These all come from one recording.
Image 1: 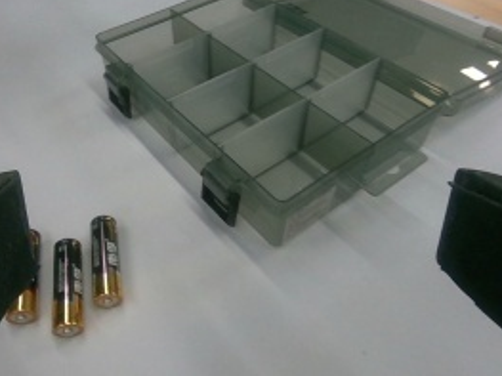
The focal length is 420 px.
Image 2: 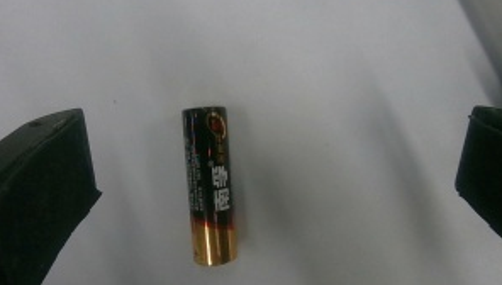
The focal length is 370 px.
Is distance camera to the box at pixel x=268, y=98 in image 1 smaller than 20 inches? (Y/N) Y
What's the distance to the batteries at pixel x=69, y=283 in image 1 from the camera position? It's 7.6 inches away.
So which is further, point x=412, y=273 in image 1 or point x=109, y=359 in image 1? Point x=412, y=273 in image 1 is more distant.
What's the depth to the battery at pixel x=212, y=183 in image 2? Looks like 4.4 inches.
